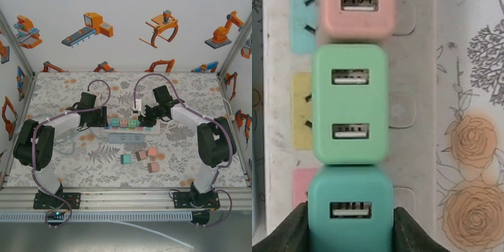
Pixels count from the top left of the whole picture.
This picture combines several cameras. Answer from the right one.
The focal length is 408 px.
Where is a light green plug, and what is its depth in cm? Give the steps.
Location: (350, 102)
Opposite edges: (350, 43), (350, 164)
Size in the image = 164 - 43 = 121 px
Actual size ≈ 4.0 cm
Depth = focal length · actual size / size in the image = 408 · 4.0 / 121 = 13.5 cm
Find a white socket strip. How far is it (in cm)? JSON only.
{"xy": [423, 71], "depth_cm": 18.5}
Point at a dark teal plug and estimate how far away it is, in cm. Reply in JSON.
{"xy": [350, 237], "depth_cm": 12.4}
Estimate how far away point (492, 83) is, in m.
0.219
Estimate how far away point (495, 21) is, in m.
0.218
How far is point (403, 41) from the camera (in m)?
0.182
